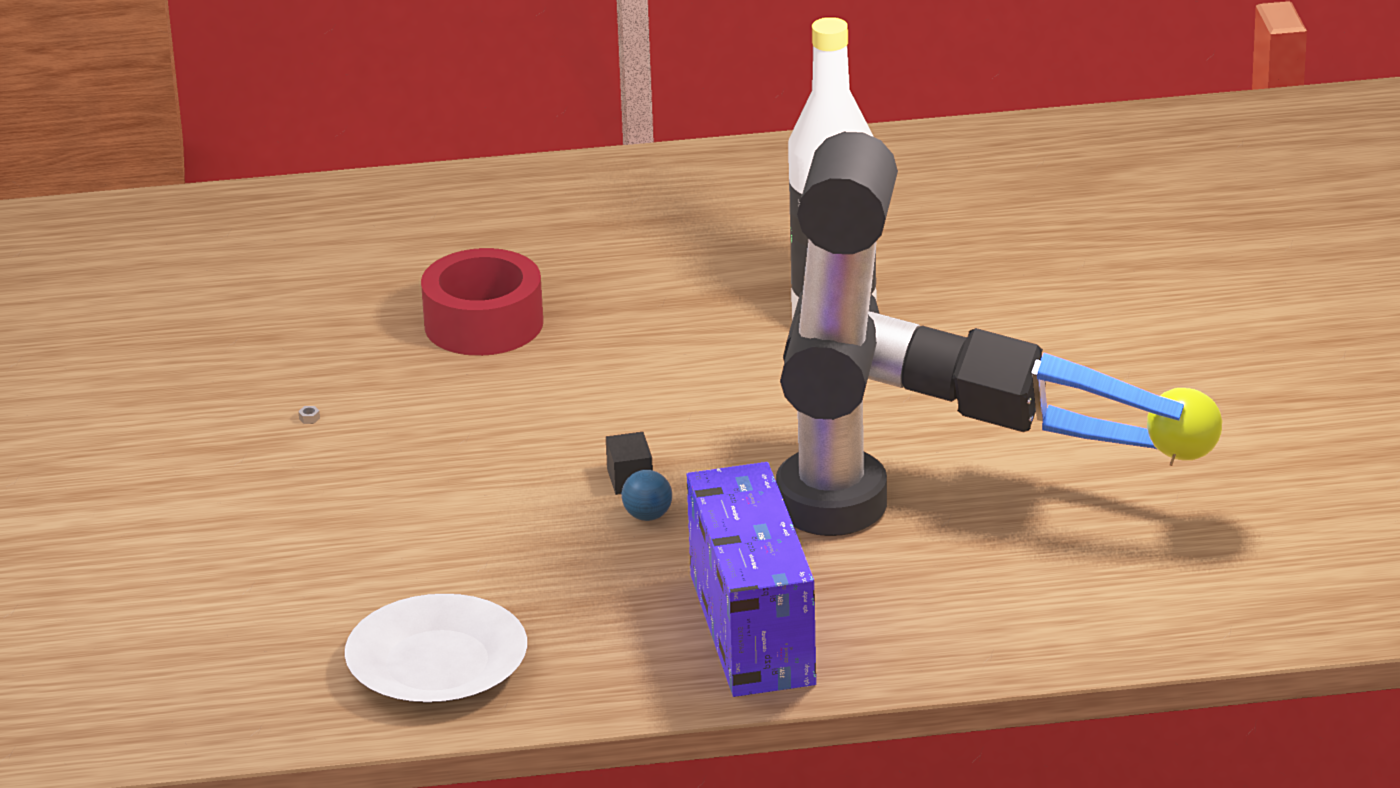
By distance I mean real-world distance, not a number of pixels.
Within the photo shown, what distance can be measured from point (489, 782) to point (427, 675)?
1111 millimetres

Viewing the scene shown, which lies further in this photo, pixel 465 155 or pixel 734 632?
pixel 465 155

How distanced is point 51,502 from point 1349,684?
3.626ft

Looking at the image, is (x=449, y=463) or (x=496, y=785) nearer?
(x=449, y=463)

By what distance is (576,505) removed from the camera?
3.583m

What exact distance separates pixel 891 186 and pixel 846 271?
0.078 m

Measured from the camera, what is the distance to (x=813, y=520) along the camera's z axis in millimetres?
3524

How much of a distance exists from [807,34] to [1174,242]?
78.96 inches

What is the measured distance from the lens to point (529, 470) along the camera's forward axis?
3.631m

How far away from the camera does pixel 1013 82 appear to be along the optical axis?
5.736 m

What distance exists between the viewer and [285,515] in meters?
3.584

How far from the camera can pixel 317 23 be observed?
594.3cm

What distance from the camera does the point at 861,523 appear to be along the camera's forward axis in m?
3.530

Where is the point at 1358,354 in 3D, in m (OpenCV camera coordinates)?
(0.582, -0.035, 3.747)

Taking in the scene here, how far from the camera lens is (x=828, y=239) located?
338.3cm

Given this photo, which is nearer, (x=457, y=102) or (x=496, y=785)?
(x=496, y=785)

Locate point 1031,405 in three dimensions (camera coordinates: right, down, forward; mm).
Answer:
(274, 9, 3498)

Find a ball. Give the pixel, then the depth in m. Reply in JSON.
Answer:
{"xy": [647, 495], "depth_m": 3.533}
